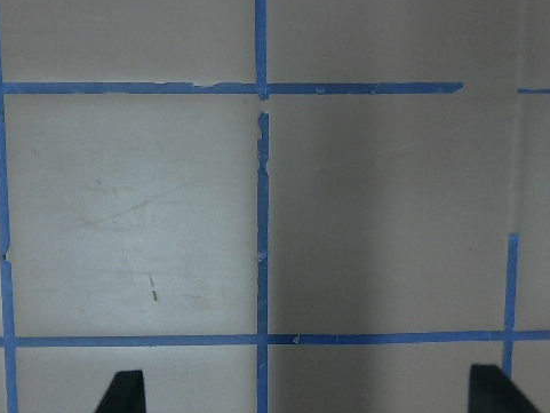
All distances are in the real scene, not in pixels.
Q: distance between the spot at 303,279 and the spot at 287,229? Reply in plain English.
It comes to 5.2 cm.
For this image, determine the depth of the spot at 457,69. Reply in plain English.
Approximately 48.8 cm.
What depth would a depth sensor at the camera report for the spot at 401,330? Reply in plain English.
Roughly 52.4 cm from the viewpoint.
distance camera the spot at 185,282
Reply in plain English.
Somewhere near 50.6 cm.
Depth to the spot at 287,229, please. Reply in plain English.
It's 50.3 cm away.
How much is the distance from the spot at 240,106 to the spot at 185,282? Reply in plain English.
About 17.4 cm.
How far back from the lens is the spot at 303,279? Reply in plain English.
About 51.1 cm from the camera.
